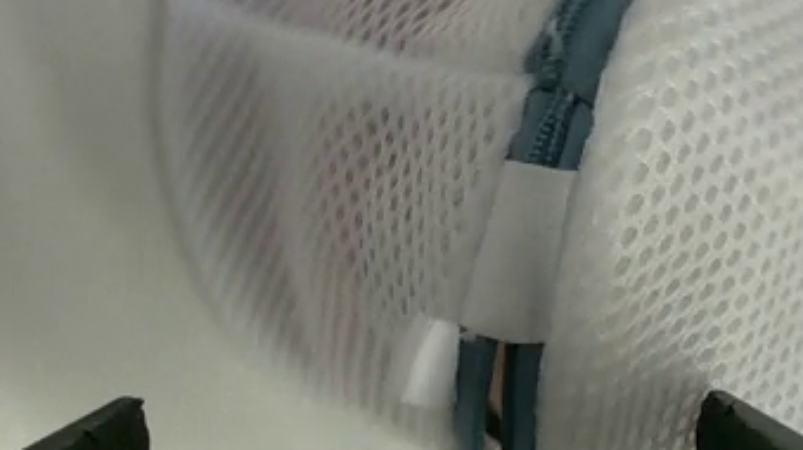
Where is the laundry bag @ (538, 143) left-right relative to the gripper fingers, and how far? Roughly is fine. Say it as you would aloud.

right: seventeen millimetres

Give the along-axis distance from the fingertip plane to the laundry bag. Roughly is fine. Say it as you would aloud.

fifteen millimetres

